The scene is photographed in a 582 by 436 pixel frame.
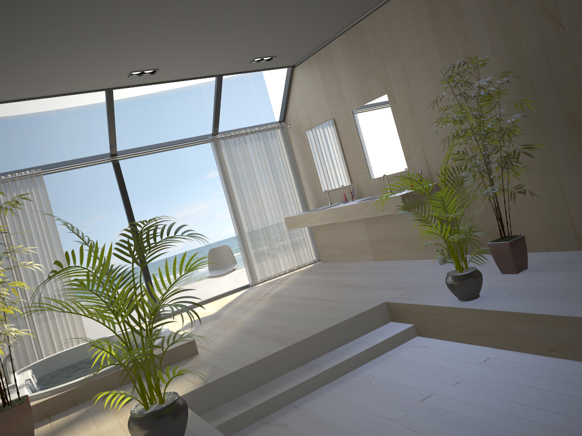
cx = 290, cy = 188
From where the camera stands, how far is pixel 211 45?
5158 millimetres

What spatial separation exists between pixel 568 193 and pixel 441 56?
1.69 metres

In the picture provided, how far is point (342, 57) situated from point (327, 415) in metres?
4.20

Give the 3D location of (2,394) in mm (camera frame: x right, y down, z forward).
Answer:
(-1796, 1290, 3132)

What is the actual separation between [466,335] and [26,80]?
4372 mm

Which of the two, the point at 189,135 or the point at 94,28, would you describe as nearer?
the point at 94,28

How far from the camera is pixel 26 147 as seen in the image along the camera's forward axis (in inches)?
592

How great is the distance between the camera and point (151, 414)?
243 centimetres

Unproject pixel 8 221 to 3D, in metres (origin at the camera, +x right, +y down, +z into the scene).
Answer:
(-3.08, 0.37, 5.48)

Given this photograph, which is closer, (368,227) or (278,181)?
(368,227)

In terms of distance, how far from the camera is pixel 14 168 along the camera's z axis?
14.8 meters

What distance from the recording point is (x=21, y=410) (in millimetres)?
3103

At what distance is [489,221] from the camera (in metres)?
4.77

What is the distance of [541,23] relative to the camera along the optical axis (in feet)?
12.9

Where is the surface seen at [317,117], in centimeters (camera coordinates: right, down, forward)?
(36, -93, 670)

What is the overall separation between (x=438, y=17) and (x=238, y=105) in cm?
1310

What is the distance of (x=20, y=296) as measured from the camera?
5.42 m

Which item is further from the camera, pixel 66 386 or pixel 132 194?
pixel 132 194

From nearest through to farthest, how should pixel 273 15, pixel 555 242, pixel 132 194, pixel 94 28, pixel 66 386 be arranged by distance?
pixel 66 386, pixel 94 28, pixel 555 242, pixel 273 15, pixel 132 194

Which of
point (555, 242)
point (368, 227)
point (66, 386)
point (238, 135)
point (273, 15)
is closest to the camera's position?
point (66, 386)

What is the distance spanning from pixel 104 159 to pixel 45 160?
10.6 metres

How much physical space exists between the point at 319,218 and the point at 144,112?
39.1 feet

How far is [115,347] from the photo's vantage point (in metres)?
2.36
